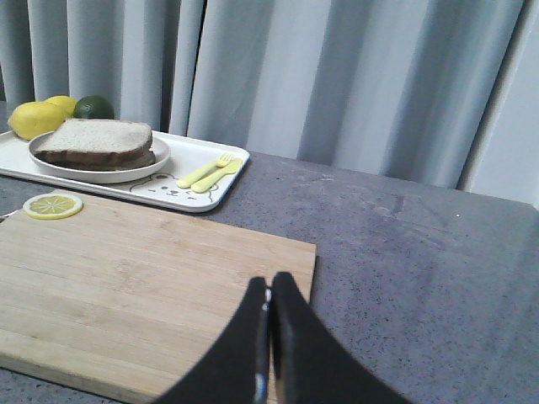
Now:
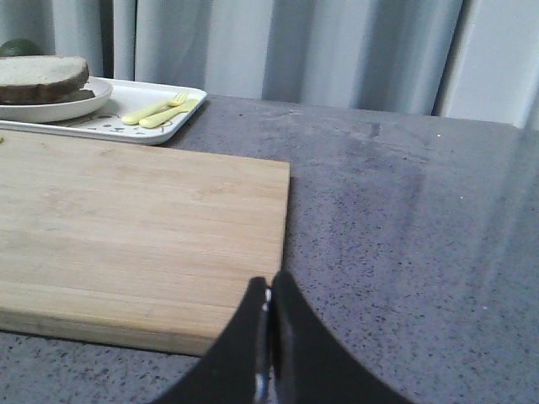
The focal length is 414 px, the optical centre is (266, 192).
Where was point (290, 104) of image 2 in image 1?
[324, 167]
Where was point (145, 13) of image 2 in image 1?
[202, 80]
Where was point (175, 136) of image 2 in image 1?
[220, 203]
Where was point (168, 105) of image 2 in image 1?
[215, 166]
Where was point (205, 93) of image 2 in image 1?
[247, 153]
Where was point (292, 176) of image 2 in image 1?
[317, 256]
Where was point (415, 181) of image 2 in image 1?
[427, 269]
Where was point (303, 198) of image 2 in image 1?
[325, 281]
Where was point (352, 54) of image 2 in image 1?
[384, 127]
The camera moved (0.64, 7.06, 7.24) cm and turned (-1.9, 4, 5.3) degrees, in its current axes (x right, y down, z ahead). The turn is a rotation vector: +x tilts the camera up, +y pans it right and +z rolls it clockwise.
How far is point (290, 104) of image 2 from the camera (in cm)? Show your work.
In image 1: (324, 167)
Lens distortion: small
Corrected for the turn = (324, 167) rotated by (1.9, -4, -5.3) degrees = (292, 150)
Disparity in y = 150 - 104 = 46 px
Pixels from centre = 150 - 192 = -42 px
Depth = (focal length · move down - pixels from centre · move ahead) / disparity = (414 · 7.06 - (-42) · 7.24) / 46 = (2922.84 - (-304.08)) / 46 = 3226.92 / 46 = 70.2 cm
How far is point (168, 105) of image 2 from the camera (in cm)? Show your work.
In image 1: (215, 166)
Lens distortion: small
Corrected for the turn = (215, 166) rotated by (1.9, -4, -5.3) degrees = (182, 158)
Disparity in y = 158 - 105 = 53 px
Pixels from centre = 158 - 192 = -34 px
Depth = (focal length · move down - pixels from centre · move ahead) / disparity = (414 · 7.06 - (-34) · 7.24) / 53 = (2922.84 - (-246.16)) / 53 = 3169 / 53 = 59.8 cm
